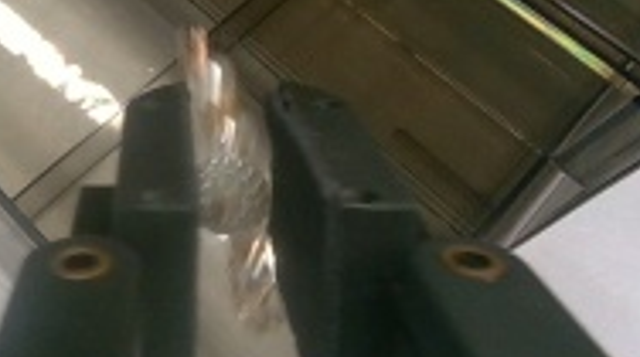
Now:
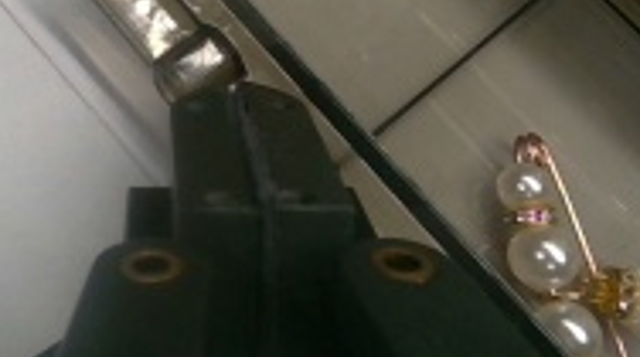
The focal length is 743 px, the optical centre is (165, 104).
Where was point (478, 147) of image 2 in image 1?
hidden
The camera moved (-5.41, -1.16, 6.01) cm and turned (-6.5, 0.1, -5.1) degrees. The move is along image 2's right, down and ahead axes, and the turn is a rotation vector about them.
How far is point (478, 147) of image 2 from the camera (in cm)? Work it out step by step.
In image 1: hidden, so can't triangulate
Depth by eye ≈ 12.4 cm
